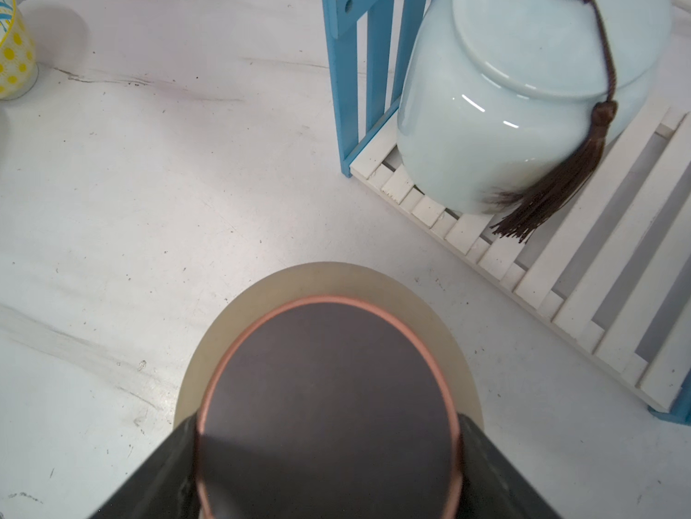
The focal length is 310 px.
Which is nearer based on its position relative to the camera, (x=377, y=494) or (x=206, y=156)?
(x=377, y=494)

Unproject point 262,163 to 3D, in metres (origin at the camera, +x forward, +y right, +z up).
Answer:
(0.283, -0.078, 0.084)

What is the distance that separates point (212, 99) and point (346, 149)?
0.512ft

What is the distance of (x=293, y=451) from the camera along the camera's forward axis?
0.08m

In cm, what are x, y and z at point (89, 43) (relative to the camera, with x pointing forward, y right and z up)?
(32.3, -28.4, 22.3)

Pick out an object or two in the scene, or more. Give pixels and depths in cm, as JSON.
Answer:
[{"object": "pale-blue canister", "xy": [495, 99], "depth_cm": 15.4}]

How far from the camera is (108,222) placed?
269 mm

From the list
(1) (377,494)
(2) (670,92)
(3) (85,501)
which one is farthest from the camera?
(2) (670,92)

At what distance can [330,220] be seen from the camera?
0.882 ft

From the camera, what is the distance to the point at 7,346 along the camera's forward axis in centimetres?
24.1

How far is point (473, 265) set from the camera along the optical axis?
0.25m

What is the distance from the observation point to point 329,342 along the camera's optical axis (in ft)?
0.29

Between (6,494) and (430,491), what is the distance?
12.73 inches

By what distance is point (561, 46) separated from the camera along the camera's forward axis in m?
0.15

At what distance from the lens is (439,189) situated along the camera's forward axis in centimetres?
22.6

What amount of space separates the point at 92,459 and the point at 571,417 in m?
0.35

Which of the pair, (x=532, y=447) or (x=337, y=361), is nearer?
(x=337, y=361)

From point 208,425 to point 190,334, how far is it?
0.19 m
